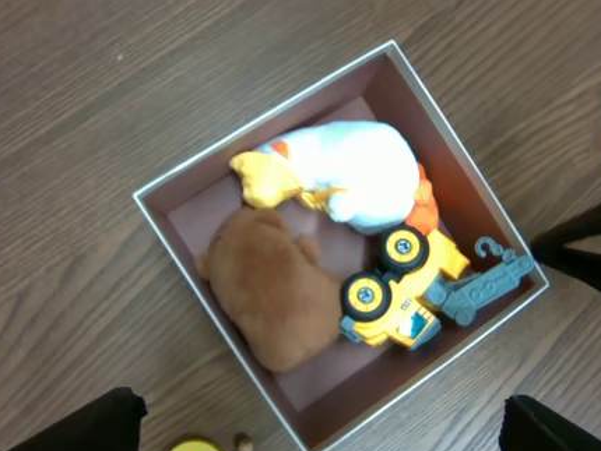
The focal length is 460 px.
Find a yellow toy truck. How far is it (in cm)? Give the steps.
Position in the image: (392, 298)
Edge pixels: (428, 339), (444, 234)
Apparent span = √((444 - 428)² + (339 - 234)²) = 106 px
Physical span ≈ 7.6 cm
Distance from the camera = focal length · physical span / apparent span = 460 · 7.6 / 106 = 33.0 cm
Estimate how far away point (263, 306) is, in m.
0.278
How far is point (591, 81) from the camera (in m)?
0.413
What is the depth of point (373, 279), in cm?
31.0
